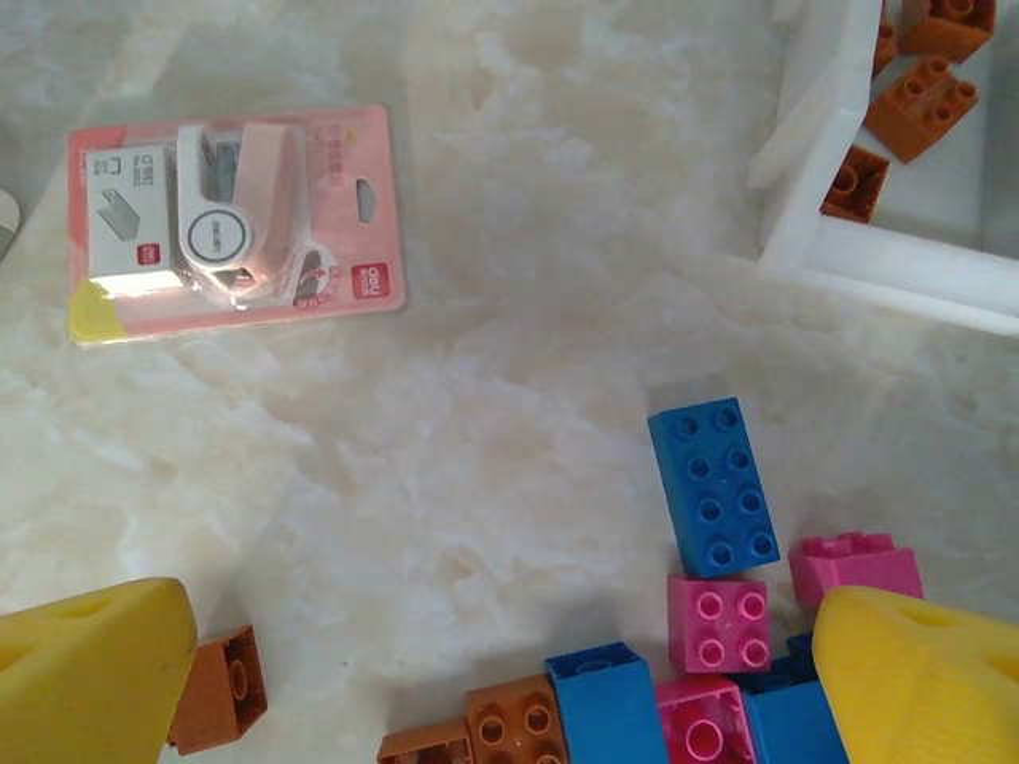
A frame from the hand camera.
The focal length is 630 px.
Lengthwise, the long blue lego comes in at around 6 cm.
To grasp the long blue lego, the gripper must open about 3 cm.
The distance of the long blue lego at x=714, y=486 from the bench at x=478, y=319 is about 11 cm.
